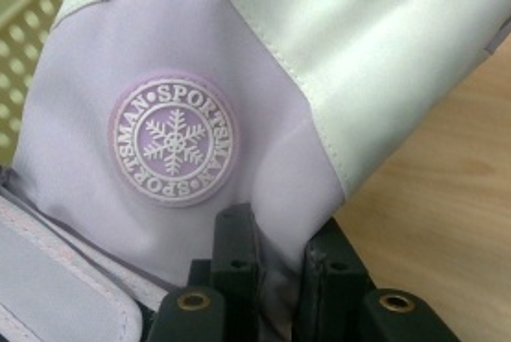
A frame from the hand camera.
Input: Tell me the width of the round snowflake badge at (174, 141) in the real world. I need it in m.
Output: around 0.026 m
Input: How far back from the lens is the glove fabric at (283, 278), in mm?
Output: around 94 mm
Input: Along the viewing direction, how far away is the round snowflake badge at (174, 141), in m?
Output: around 0.088 m
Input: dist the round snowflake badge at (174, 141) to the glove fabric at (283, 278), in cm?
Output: around 4.0 cm
